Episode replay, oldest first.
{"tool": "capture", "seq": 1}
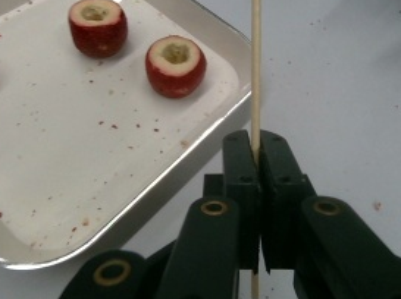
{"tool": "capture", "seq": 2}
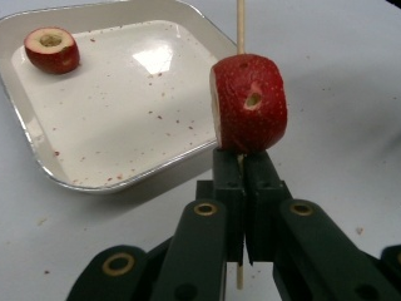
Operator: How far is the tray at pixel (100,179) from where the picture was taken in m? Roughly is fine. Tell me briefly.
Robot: It's roughly 0.14 m from the lens.
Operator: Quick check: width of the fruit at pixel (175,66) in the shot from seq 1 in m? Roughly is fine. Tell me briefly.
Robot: It measures about 0.03 m.
